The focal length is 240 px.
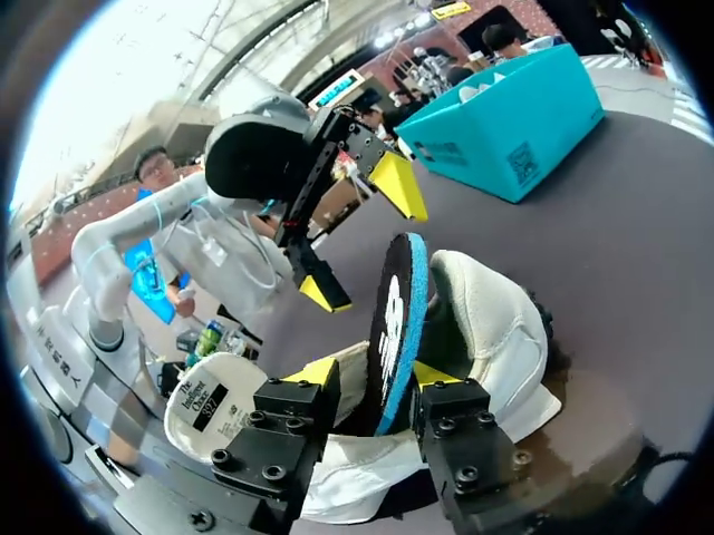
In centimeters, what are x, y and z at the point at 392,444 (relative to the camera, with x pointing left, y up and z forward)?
(-0.9, -7.9, 8.8)

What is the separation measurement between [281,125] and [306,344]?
364 millimetres

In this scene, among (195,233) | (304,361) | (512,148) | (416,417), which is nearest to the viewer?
(416,417)

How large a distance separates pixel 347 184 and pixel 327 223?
0.50 metres

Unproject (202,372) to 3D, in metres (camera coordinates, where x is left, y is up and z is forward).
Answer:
(0.102, -0.059, 0.104)

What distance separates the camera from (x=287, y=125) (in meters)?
0.15

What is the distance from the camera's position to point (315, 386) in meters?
0.08

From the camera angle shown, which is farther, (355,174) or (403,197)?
(355,174)

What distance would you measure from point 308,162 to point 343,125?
0.04 m

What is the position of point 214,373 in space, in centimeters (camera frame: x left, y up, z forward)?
(9.4, -6.0, 10.8)

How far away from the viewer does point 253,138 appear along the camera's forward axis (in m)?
0.13

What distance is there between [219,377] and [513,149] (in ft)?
1.13

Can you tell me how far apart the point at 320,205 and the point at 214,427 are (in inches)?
100.96

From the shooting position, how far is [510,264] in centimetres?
20.8

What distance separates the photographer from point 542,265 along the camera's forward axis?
0.580 feet

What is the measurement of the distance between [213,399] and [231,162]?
0.16 meters

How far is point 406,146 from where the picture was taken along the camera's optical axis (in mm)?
1322

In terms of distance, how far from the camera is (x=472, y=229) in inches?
11.36

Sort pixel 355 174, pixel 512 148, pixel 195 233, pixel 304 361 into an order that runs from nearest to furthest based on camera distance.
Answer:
pixel 512 148 → pixel 304 361 → pixel 195 233 → pixel 355 174

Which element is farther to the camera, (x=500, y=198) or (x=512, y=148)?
(x=500, y=198)

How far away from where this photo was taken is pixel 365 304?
0.36m

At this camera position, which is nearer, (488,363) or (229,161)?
(488,363)

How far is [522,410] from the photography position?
0.329 ft
